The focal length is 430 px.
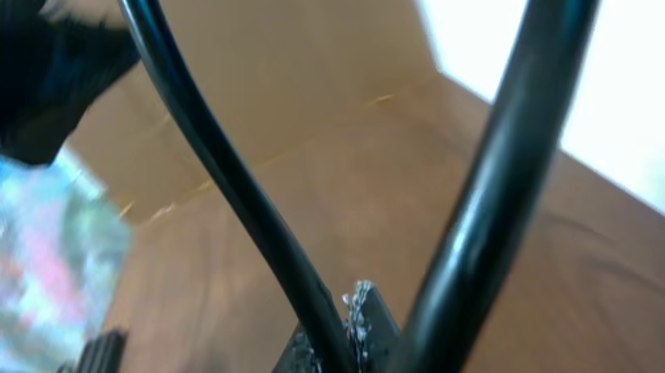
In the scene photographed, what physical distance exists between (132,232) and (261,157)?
0.366 meters

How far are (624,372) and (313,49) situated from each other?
0.748 m

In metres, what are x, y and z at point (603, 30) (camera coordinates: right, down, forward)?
(0.269, -0.154, 0.413)

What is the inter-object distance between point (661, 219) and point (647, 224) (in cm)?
1.5

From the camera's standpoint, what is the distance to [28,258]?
1.030m

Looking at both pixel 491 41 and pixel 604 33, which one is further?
pixel 491 41

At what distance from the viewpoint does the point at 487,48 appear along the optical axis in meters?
0.683

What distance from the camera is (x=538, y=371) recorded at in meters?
0.401

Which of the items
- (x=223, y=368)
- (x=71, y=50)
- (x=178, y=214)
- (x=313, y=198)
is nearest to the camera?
(x=71, y=50)

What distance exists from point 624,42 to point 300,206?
0.548m

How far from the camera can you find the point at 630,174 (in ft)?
1.601

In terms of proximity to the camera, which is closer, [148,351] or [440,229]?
[440,229]

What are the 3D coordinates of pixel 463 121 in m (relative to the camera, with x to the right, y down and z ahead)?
(0.235, -0.116, 0.759)

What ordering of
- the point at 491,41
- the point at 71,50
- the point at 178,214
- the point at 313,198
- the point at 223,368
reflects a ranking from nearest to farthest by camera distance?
the point at 71,50, the point at 223,368, the point at 491,41, the point at 313,198, the point at 178,214

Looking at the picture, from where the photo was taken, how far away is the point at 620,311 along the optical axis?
16.00 inches

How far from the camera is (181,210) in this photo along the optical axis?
3.290 ft

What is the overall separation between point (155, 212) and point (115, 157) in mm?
160

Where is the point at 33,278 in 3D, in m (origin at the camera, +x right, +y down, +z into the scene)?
(-0.734, 0.226, 1.059)

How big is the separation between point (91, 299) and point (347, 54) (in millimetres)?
898

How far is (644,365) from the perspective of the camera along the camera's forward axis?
366 mm

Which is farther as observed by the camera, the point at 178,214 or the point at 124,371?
the point at 178,214

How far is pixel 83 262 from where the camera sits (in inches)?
41.71

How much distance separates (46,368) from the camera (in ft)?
3.949
